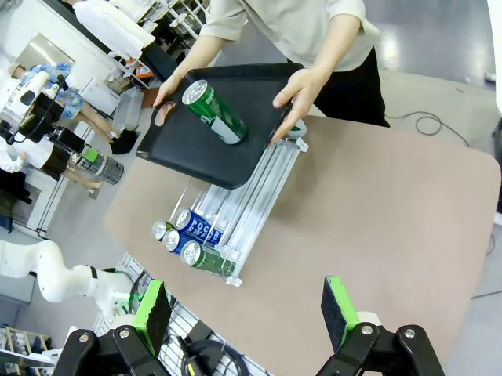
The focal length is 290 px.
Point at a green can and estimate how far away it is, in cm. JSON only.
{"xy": [201, 98], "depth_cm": 44.9}
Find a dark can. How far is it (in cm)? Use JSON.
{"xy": [187, 221], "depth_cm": 60.3}
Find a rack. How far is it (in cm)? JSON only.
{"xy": [238, 211], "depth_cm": 71.6}
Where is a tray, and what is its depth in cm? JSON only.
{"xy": [182, 145], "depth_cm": 64.3}
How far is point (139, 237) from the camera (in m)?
0.90
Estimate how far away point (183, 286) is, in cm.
72.2
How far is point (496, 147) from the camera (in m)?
1.10
